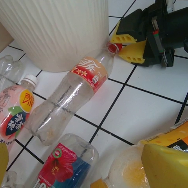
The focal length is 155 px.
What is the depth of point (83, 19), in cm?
27.0
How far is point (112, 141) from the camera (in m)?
0.246
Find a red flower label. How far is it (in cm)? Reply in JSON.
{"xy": [65, 164], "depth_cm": 19.6}
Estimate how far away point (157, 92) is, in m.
0.269
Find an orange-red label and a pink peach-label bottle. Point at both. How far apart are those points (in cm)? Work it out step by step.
Orange-red label: at (89, 73), depth ≈ 25.3 cm
Pink peach-label bottle: at (12, 117), depth ≈ 26.5 cm
Offset across the image ≈ 15.0 cm
Depth offset = 26.5 - 25.3 = 1.2 cm
Total distance = √(offset across the image² + depth offset²) = √(15.0² + 1.2²) = 15.0 cm
